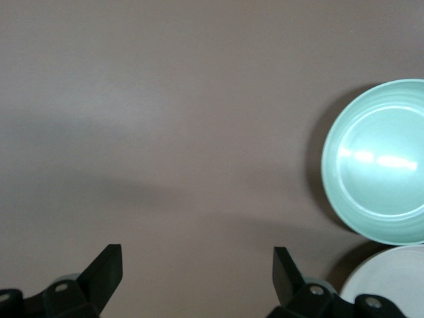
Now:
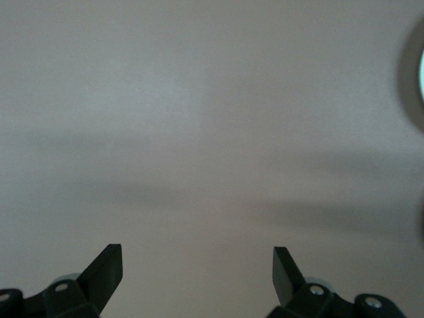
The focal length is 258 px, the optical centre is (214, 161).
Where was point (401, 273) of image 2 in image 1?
out of view
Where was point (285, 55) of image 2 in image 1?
[197, 116]
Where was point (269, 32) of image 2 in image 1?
[183, 91]
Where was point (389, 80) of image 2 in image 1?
[298, 158]
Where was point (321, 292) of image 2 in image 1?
on the gripper
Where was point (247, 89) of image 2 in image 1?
[155, 145]
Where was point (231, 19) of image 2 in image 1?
[146, 70]
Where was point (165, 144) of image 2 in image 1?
[60, 191]
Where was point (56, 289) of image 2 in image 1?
on the gripper
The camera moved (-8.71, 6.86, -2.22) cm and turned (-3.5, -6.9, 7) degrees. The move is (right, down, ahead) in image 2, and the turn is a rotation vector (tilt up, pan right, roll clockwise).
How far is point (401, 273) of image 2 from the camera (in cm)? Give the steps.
Match in image 1: out of view, so can't triangulate
Depth ≈ 37.1 cm
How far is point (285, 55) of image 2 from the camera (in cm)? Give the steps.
Match in image 1: (197, 116)
Lens distortion: small
Without the rotation = (197, 116) rotated by (3.5, 6.9, -7) degrees = (222, 100)
Disparity in x = 222 − 285 = -63 px
Pixels from centre = 222 − 214 = 8 px
Depth = (focal length × move right − pixels from centre × move ahead) / disparity = (258 × (-8.71) − 8 × (-2.22)) / (-63) = (-2247.18 − (-17.76)) / (-63) = -2229.42 / (-63) = 35.4 cm
